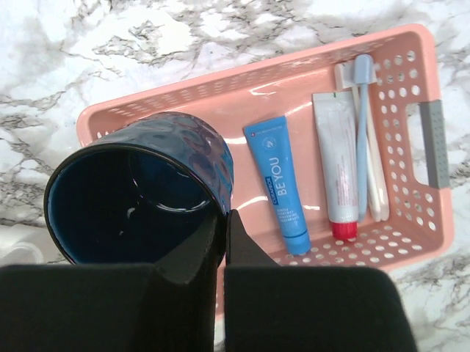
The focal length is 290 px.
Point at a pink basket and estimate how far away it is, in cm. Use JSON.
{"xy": [257, 70], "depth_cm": 22.9}
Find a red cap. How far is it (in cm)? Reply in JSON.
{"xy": [344, 231], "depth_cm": 31.5}
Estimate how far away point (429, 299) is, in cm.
37.9
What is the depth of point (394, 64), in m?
0.267
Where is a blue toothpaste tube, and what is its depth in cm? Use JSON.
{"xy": [279, 183], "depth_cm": 30.4}
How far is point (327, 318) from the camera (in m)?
0.030
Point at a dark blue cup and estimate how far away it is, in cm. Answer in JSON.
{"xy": [132, 198], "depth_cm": 19.1}
